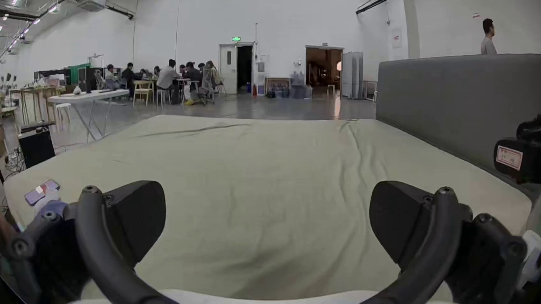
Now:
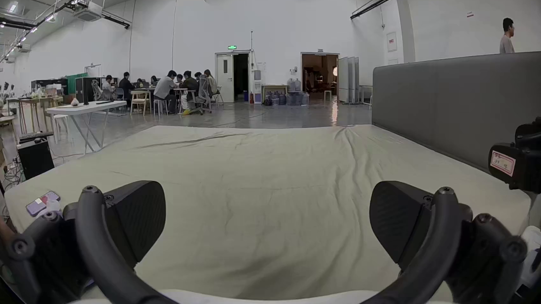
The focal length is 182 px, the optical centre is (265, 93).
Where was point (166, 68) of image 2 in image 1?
[166, 57]
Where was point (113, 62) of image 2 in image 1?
[116, 52]
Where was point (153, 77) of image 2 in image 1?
[156, 68]
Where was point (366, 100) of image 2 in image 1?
[369, 96]
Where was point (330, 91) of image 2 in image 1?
[333, 85]
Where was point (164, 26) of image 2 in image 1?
[168, 17]
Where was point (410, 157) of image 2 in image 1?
[414, 153]
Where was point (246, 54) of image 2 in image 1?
[250, 45]
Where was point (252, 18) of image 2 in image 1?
[257, 10]
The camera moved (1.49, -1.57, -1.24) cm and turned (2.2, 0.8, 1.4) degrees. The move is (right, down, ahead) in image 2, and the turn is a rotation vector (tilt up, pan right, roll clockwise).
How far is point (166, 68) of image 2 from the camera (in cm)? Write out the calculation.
Match in image 1: (166, 57)
Lens distortion: too large to triangulate
Depth by eye ≈ 705.0 cm
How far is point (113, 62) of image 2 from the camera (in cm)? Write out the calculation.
Match in image 1: (116, 52)
Lens distortion: too large to triangulate
Depth by eye ≈ 686.1 cm
